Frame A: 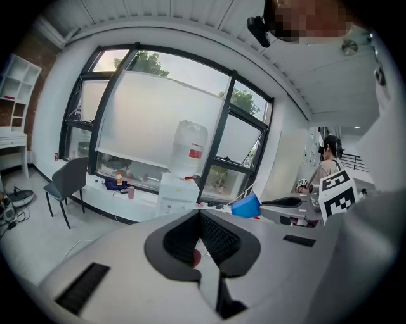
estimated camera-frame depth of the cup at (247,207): 8.2 inches
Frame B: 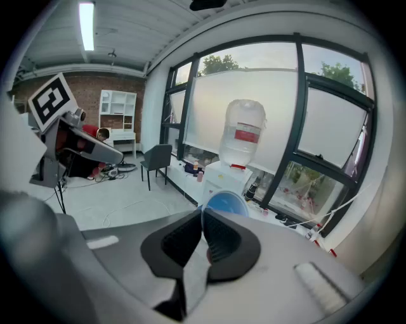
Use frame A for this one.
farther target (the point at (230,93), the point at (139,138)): the point at (230,93)
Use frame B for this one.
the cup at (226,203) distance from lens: 4.9 inches
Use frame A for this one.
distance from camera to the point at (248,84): 53.8 inches
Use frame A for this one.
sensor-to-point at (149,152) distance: 45.3 inches
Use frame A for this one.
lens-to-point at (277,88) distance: 47.3 inches
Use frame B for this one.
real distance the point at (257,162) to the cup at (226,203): 43.4 inches
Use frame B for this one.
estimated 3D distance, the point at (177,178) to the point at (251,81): 67.8 inches
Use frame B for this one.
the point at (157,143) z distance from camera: 89.1 inches
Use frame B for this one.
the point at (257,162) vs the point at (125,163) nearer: the point at (257,162)
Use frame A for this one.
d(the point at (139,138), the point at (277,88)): 94.7 inches
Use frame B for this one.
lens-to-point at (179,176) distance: 57.9 inches
